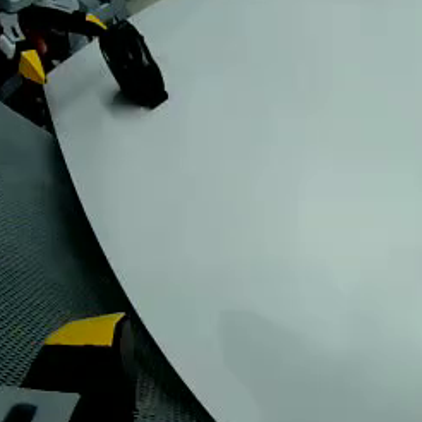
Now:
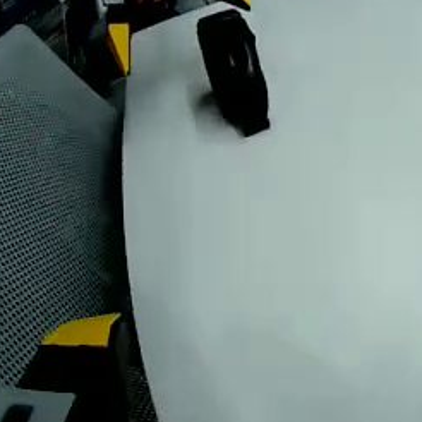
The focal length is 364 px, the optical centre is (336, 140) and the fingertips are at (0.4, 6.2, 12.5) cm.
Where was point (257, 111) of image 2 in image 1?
[157, 88]
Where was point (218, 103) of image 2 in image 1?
[125, 94]
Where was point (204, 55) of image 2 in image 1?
[108, 60]
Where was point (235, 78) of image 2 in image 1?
[135, 69]
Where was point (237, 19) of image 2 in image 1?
[128, 26]
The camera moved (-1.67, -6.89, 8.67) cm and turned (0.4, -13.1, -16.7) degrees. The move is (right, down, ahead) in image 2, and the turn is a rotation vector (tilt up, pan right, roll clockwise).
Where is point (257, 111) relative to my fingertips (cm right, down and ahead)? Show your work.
Match in image 1: (157, 88)
Lens distortion: too large to triangulate
Estimated depth ≈ 29.8 cm
Right of the camera = (x − centre x) × depth / focal length = (257 − 336) × 29.8 / 364 = -6.5 cm
Down from the camera = (y − centre y) × depth / focal length = (111 − 140) × 29.8 / 364 = -2.4 cm
From the fingertips = (right, down, depth) − fingertips = (-6.5, -2.4, 29.8) − (0.4, 6.2, 12.5) = (-6.9, -8.6, 17.3) cm
Between the fingers? no
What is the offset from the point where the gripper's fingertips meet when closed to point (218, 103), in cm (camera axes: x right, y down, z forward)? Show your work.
Match in image 1: (125, 94)
Lens distortion: too large to triangulate
Estimated depth ≈ 31.5 cm
Right of the camera ≈ -10.6 cm
Down from the camera ≈ -3.3 cm
From the fingertips = (right, down, depth) − fingertips = (-10.6, -3.3, 31.5) − (0.4, 6.2, 12.5) = (-11.0, -9.5, 19.0) cm
Between the fingers? no
